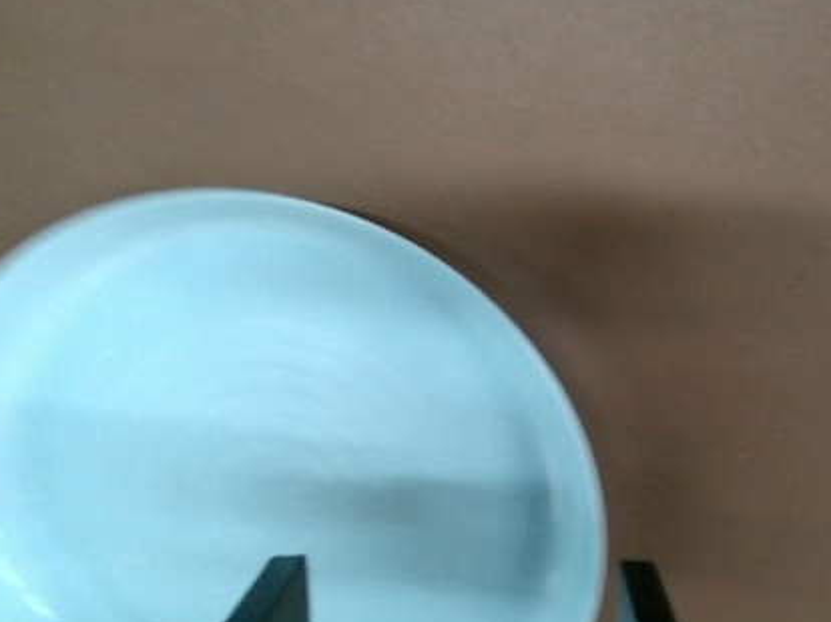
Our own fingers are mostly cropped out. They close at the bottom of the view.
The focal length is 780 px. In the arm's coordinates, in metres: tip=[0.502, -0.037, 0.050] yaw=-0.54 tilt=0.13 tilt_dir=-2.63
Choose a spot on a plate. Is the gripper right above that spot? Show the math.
Plate: pixel (233, 414)
Spot straight below the gripper: (489, 492)
Offset right in the image ≈ -0.070 m
Offset up in the image ≈ 0.021 m
Image right, in the arm's axes = (cos(yaw), sin(yaw)) = (cos(-0.54), sin(-0.54)) = (0.858, -0.514)
Image up, in the arm's axes = (-sin(yaw), cos(yaw)) = (0.514, 0.858)
Move = offset right × image right + offset up × image up = -0.070 × (0.858, -0.514) + 0.021 × (0.514, 0.858) = (-0.049, 0.054) m
Target = tip + move = (0.502, -0.037) + (-0.049, 0.054) = (0.453, 0.017) m
Distance to move = √((-0.049)² + 0.054²) = 0.073 m
Lined up (within 0.02 m)? 0.073 ≥ 0.02, so no
